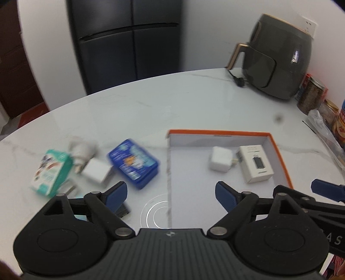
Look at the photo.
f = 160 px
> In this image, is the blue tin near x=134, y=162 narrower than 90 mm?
yes
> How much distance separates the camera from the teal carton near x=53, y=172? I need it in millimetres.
253 mm
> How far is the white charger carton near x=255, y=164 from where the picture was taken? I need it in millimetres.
286 mm
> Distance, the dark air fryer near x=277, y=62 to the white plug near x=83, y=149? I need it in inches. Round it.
24 in
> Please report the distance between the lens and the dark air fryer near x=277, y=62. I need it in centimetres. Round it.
39 cm
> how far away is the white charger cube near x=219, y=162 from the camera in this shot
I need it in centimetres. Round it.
29 cm
